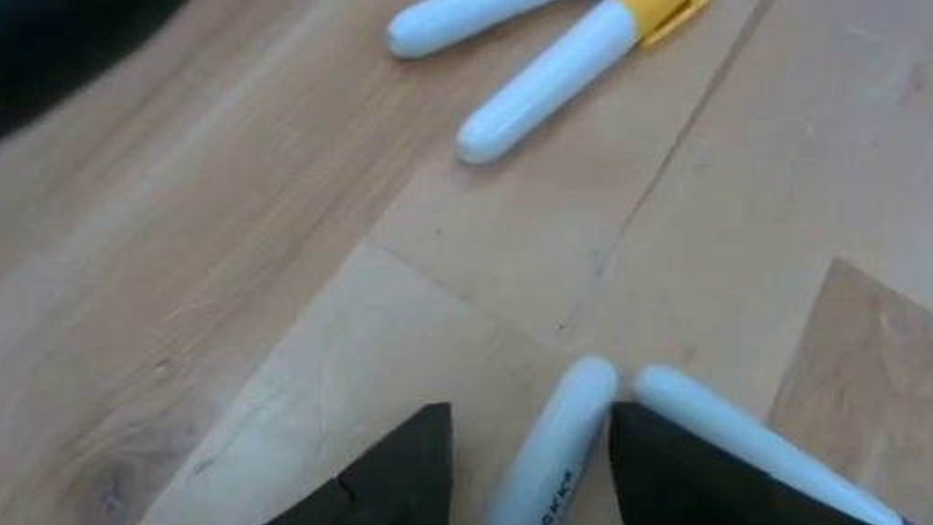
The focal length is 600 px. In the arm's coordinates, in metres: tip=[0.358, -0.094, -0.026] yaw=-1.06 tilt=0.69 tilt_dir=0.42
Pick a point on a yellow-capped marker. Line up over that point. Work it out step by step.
Yellow-capped marker: pixel (536, 494)
Where the gripper would land: (535, 433)
Error right in the picture ~ -0.003 m
Error up in the picture ~ -0.012 m
Picture right, in the arm's axes = (cos(yaw), sin(yaw)) = (cos(-1.06), sin(-1.06)) = (0.489, -0.872)
Picture up, in the arm's axes = (-sin(yaw), cos(yaw)) = (0.872, 0.489)
Move = error right * picture right + error up * picture up = -0.003 * (0.489, -0.872) + (-0.012) * (0.872, 0.489) = (-0.012, -0.003) m
New position = tip + move = (0.358, -0.094) + (-0.012, -0.003) = (0.346, -0.097) m
Length of the move = sqrt((-0.012)**2 + (-0.003)**2) = 0.012 m
Already lined up (within 0.02 m)? 0.012 < 0.02, so yes
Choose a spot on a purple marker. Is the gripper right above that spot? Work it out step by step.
Purple marker: pixel (753, 450)
Where the gripper would land: (535, 433)
Error right in the picture ~ 0.028 m
Error up in the picture ~ -0.007 m
Picture right, in the arm's axes = (cos(yaw), sin(yaw)) = (cos(-1.06), sin(-1.06)) = (0.489, -0.872)
Picture up, in the arm's axes = (-sin(yaw), cos(yaw)) = (0.872, 0.489)
Move = error right * picture right + error up * picture up = 0.028 * (0.489, -0.872) + (-0.007) * (0.872, 0.489) = (0.008, -0.028) m
New position = tip + move = (0.358, -0.094) + (0.008, -0.028) = (0.366, -0.122) m
Length of the move = sqrt(0.008**2 + (-0.028)**2) = 0.029 m
Lined up (within 0.02 m)? 0.029 >= 0.02, so no
